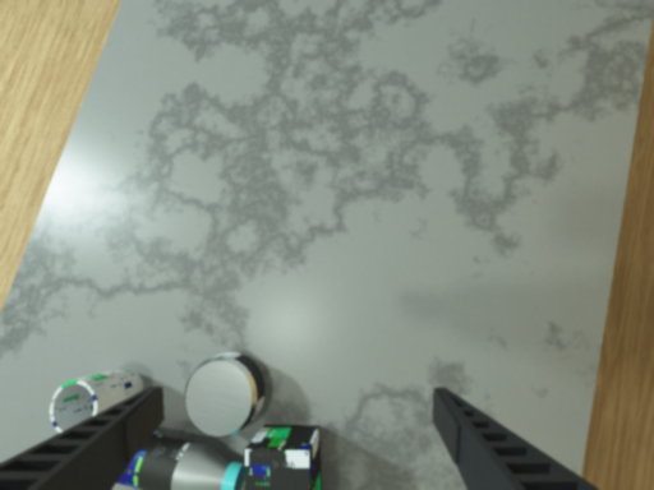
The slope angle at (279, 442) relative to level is 90°.
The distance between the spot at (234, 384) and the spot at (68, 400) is 181 mm.
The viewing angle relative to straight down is 12°.
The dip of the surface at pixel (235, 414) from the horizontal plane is 0°.
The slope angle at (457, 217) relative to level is 0°.
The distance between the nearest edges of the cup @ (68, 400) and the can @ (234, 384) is 69 mm.
